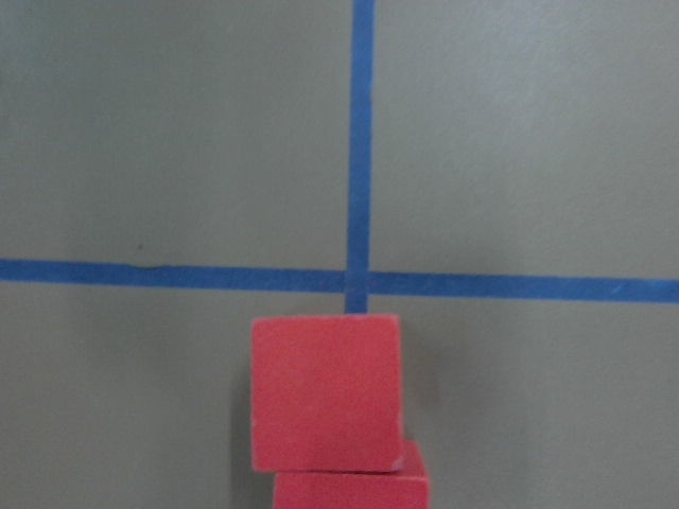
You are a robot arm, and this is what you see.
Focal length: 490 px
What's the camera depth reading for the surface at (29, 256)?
227 mm
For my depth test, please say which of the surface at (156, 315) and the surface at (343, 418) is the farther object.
The surface at (156, 315)
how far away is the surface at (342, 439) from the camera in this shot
162 mm
